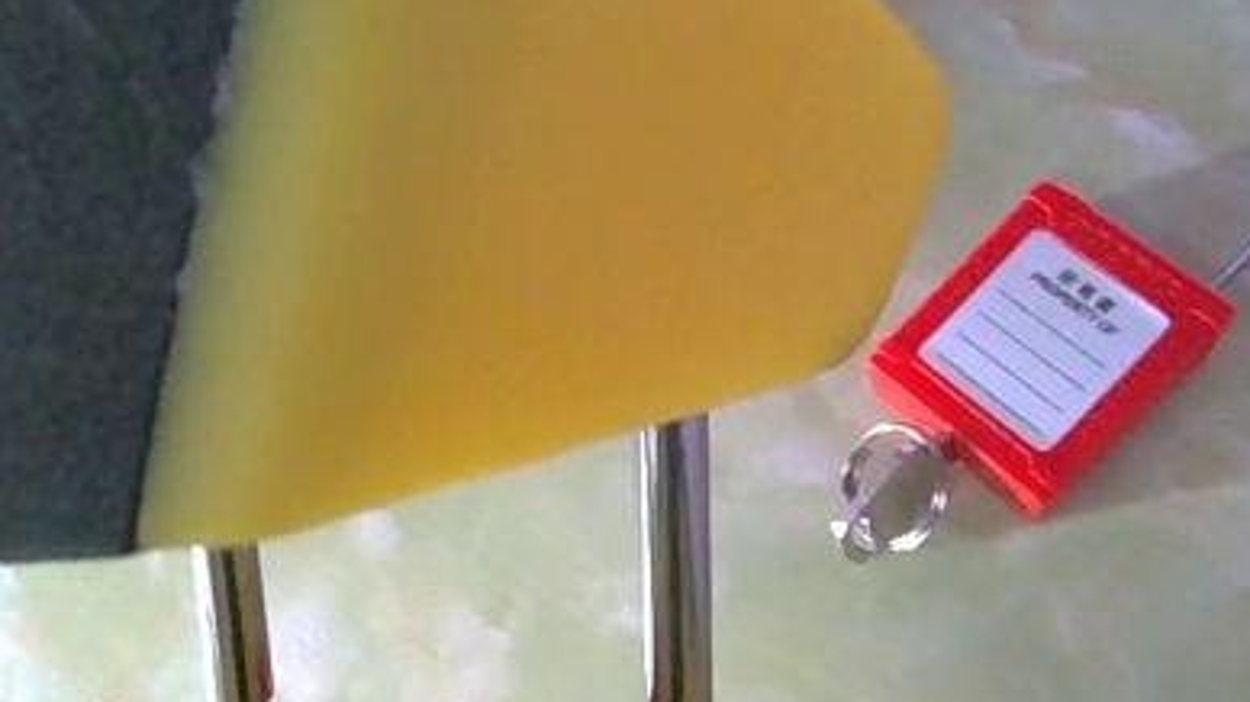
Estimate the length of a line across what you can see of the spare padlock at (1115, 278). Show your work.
Real size ≈ 3.9 cm
Edge pixels: (1032, 191), (1197, 363)
Size in the image = √((1197 - 1032)² + (363 - 191)²) = 238 px
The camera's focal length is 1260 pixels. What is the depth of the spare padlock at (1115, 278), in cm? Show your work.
Distance = focal length × real size / size in the image = 1260 × 3.9 / 238 = 20.6 cm
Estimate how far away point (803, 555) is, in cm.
23.6
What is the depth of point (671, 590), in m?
0.077
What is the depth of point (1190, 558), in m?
0.212
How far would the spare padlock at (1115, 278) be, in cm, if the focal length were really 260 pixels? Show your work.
Distance = focal length × real size / size in the image = 260 × 3.9 / 238 = 4.3 cm
